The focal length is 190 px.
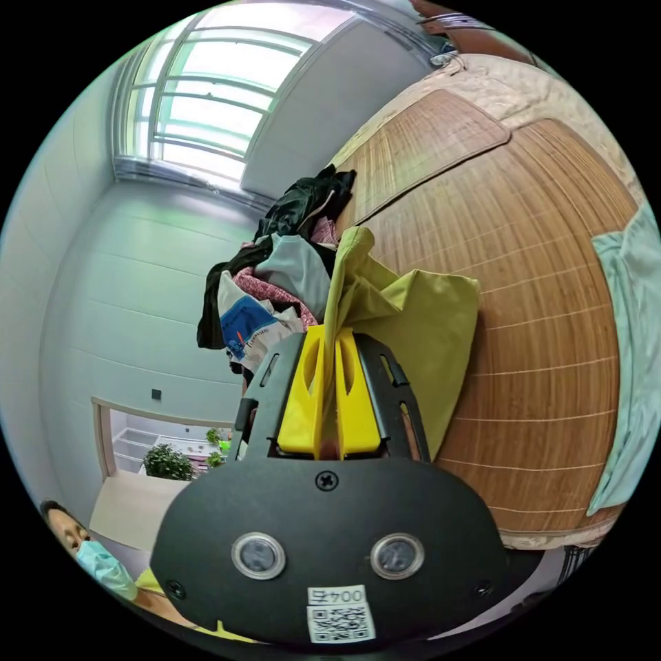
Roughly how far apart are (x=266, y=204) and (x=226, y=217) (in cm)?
57.4

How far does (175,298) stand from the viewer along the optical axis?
166.4 cm

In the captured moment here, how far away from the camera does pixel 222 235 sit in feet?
6.630

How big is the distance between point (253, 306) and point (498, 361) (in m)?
0.708

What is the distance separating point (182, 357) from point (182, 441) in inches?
132.04

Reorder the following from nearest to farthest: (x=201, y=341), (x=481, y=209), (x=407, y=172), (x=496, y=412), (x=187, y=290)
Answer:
(x=496, y=412)
(x=481, y=209)
(x=407, y=172)
(x=201, y=341)
(x=187, y=290)

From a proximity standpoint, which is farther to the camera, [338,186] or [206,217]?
[206,217]

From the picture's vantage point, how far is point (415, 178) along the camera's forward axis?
0.422 metres

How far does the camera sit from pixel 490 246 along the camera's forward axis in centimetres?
25.7

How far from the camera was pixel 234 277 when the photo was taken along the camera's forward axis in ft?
2.346

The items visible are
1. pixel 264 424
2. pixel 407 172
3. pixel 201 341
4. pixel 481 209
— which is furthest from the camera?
pixel 201 341

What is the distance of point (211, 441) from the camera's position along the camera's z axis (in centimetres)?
346.2

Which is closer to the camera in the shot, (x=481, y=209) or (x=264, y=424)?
(x=264, y=424)

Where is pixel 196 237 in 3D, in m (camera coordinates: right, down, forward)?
(-1.663, -1.193, 1.821)

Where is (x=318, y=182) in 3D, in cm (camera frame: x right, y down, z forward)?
(-6.8, -72.7, 74.1)

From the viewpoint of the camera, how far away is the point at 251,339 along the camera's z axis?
2.303 feet

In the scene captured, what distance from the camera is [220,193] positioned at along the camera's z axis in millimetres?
1823

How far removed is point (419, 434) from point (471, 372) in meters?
0.278

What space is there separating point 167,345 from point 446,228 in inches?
92.58

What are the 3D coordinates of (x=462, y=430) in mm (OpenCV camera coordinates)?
(210, 153, 247)

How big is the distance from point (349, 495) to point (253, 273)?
815 millimetres

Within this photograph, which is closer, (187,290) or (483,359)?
(483,359)

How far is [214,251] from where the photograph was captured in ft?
6.419
